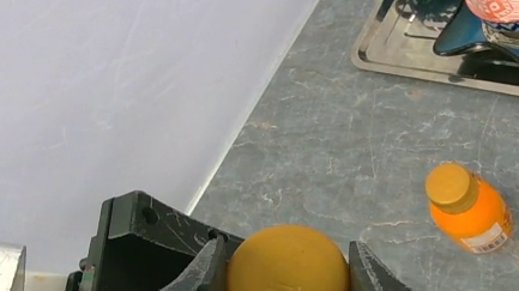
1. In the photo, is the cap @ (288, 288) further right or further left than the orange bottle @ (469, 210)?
left
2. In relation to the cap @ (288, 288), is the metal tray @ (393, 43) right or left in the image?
right
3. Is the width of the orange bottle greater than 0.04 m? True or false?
true
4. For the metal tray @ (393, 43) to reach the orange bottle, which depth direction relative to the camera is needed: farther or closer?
closer
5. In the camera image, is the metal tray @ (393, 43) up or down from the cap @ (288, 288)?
up
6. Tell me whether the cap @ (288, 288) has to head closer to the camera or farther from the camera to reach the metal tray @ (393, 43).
farther
